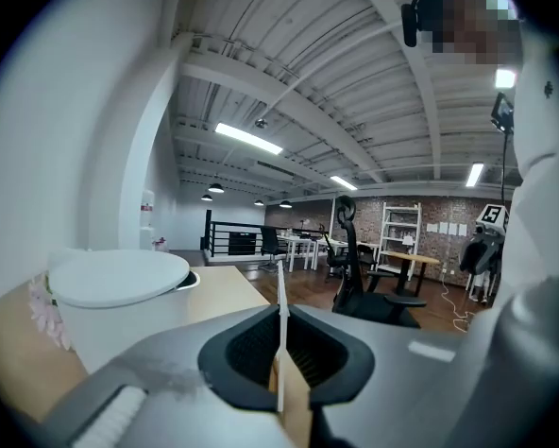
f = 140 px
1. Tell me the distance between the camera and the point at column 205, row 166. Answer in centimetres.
376 cm
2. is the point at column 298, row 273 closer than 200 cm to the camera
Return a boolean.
false
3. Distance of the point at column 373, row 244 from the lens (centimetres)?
356 cm
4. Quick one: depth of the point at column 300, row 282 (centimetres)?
242 cm
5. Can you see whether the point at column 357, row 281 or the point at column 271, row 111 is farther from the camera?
the point at column 271, row 111
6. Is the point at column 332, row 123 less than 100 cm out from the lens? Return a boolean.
false
